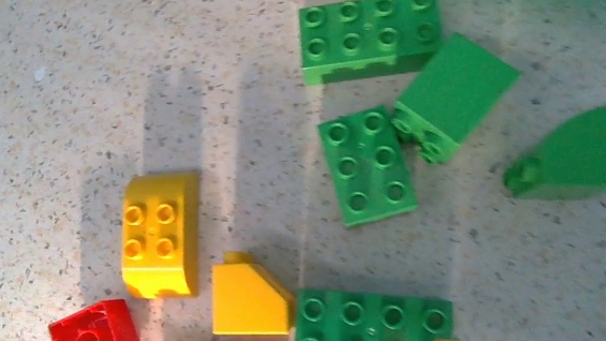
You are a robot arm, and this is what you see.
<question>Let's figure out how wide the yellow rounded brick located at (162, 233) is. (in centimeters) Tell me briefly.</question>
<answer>Best guess: 3.5 cm.</answer>
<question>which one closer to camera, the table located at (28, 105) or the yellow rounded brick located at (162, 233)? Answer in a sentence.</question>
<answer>The closer one is the yellow rounded brick.</answer>
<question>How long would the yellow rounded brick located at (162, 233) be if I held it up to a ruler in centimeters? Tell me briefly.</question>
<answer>6.1 cm end to end.</answer>
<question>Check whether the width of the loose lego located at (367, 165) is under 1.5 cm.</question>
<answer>Nope</answer>
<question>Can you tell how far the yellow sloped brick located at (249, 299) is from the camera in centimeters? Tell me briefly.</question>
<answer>17.3 cm, roughly.</answer>
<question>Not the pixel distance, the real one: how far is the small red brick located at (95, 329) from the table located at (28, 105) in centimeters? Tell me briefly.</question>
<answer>Roughly 14.4 cm in a straight line.</answer>
